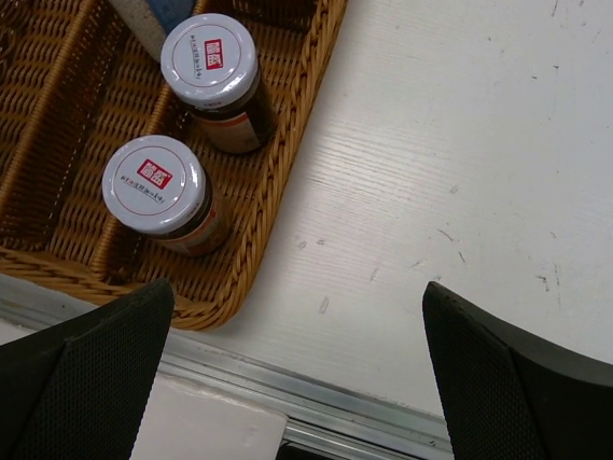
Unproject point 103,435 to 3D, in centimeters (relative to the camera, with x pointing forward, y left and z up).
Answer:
(10.2, 5.0, -5.1)

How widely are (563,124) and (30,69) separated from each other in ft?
1.55

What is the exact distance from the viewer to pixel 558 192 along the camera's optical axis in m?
0.34

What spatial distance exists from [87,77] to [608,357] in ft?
1.56

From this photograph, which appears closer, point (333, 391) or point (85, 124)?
point (333, 391)

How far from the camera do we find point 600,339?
0.32 meters

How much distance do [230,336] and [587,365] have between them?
0.963 ft

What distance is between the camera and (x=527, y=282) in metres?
0.33

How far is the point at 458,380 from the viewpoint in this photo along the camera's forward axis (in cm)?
11.1

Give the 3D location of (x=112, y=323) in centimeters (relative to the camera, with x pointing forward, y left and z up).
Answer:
(10.7, 4.9, -2.4)

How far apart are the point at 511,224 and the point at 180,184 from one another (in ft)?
0.85

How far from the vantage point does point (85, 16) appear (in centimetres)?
33.2

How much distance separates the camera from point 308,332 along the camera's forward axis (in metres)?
0.34

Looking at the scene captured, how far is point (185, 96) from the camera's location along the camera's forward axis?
26.9 centimetres

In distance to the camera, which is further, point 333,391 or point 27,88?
point 27,88

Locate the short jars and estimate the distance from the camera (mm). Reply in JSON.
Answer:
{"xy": [154, 184], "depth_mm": 257}

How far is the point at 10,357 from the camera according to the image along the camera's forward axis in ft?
0.27

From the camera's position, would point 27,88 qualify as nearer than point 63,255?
No
